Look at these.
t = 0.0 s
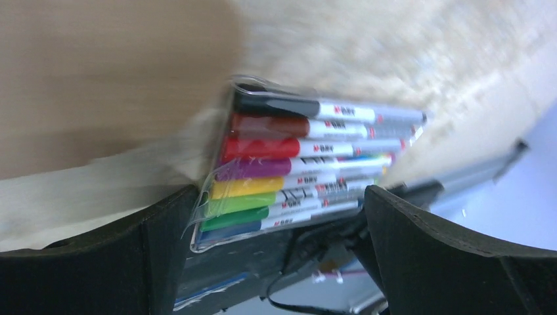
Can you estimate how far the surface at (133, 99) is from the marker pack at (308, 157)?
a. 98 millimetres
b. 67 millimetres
a
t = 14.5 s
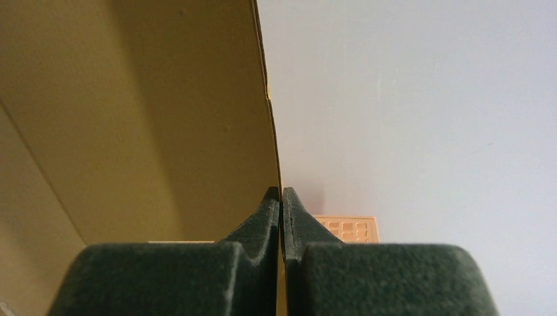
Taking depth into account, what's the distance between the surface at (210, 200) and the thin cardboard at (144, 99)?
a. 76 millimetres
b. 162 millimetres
a
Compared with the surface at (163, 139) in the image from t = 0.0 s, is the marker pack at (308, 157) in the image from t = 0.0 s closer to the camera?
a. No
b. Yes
a
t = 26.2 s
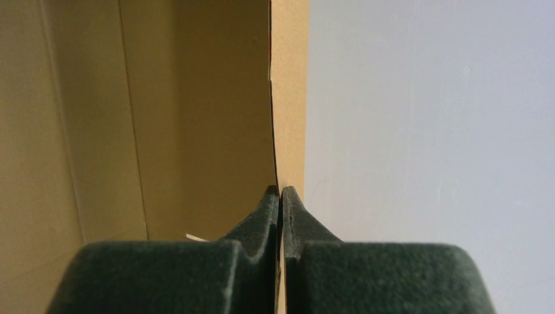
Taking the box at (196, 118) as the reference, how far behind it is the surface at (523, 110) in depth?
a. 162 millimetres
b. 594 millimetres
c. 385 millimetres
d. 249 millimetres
a
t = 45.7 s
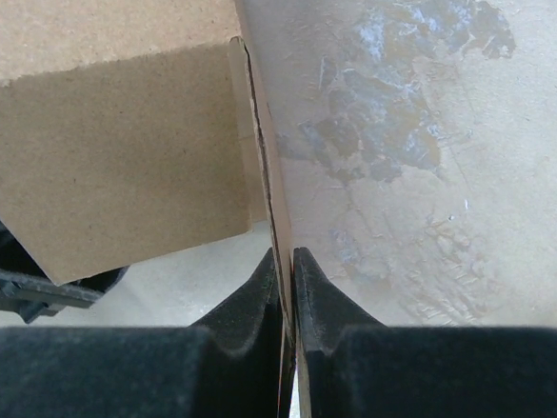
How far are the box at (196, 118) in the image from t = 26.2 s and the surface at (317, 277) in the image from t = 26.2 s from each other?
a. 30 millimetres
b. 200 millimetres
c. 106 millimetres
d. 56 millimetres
b
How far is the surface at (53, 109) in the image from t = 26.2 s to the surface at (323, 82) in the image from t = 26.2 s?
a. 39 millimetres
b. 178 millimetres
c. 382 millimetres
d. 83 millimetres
c
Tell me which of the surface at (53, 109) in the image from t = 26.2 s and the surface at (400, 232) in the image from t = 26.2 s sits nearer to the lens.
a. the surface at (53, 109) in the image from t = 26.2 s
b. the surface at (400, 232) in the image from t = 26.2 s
a
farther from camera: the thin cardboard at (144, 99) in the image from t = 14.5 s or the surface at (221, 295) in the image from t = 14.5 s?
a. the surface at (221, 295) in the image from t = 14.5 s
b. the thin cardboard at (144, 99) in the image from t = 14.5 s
b
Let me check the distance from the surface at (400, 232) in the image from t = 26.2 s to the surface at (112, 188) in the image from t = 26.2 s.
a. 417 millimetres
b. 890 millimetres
a
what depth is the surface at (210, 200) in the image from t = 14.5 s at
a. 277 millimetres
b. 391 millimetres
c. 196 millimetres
c
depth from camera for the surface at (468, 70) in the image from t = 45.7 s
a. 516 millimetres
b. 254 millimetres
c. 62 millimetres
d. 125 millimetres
b
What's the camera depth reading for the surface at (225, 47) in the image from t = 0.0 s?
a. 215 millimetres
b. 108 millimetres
b
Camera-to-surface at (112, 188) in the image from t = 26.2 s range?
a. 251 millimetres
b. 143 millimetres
a
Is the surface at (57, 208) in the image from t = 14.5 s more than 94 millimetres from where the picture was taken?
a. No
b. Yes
b
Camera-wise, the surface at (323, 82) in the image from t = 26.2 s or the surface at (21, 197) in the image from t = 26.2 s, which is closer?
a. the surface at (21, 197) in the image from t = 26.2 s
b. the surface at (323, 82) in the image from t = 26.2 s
a
